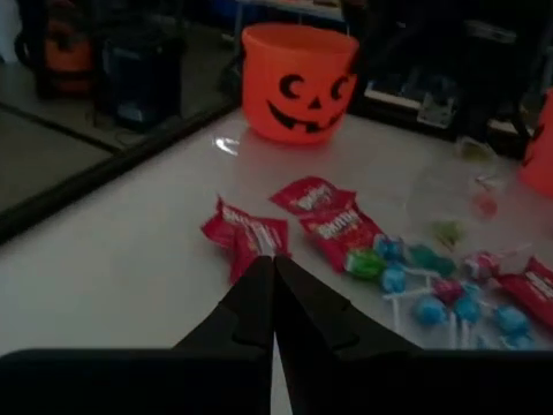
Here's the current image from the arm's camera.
Give the depth of the spot at pixel <61, 155> relative to the camera. (in cm) Approximately 198.8 centimetres.
Okay, the spot at pixel <468, 250> versus the spot at pixel <325, 270>: which one's closer to the camera? The spot at pixel <325, 270>, by the look of it.
How far away from the viewer does the spot at pixel <300, 88> sit, in cm? The camera is 51.2 centimetres from the spot at pixel <300, 88>.
Can you tell how far the spot at pixel <404, 263> is from the camera, in cm? I'd say 34.8 centimetres.
